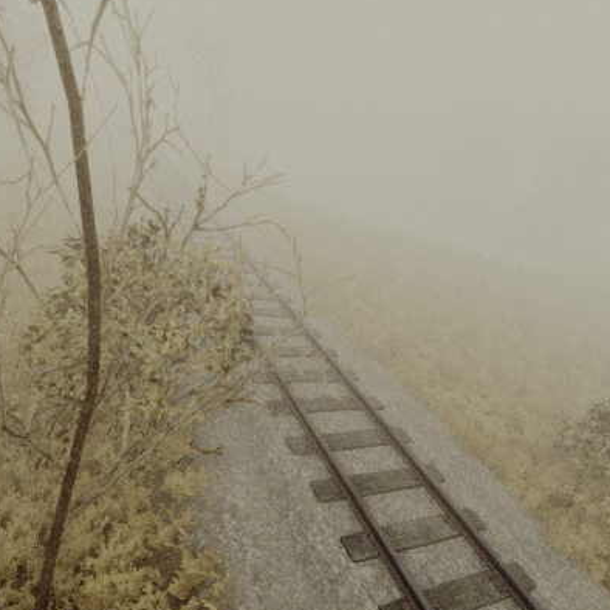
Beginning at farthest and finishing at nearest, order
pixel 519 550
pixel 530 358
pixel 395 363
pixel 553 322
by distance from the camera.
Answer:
pixel 553 322
pixel 530 358
pixel 395 363
pixel 519 550

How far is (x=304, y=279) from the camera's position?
1654cm

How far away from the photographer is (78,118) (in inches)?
134

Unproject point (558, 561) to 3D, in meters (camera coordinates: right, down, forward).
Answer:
(4.04, 4.04, 7.76)

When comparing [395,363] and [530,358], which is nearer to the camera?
[395,363]

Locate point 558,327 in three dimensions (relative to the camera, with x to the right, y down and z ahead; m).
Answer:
(10.37, 0.89, 19.35)

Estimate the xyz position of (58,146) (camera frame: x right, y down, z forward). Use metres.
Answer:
(-12.70, -8.37, 26.75)

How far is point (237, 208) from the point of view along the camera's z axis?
79.1 ft

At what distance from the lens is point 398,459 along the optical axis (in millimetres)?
8912

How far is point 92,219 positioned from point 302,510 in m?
5.28

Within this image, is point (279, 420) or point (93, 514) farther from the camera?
point (279, 420)

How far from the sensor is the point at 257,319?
1274 centimetres

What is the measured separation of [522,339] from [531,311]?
5.12 m

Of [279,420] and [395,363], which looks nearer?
[279,420]

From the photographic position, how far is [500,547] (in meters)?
7.52

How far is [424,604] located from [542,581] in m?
2.31

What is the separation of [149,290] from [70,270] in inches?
41.8

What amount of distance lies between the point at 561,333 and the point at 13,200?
20.6 metres

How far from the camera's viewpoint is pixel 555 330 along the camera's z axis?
63.1ft

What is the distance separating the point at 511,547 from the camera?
761 cm

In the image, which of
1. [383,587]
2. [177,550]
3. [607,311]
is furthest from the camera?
[607,311]
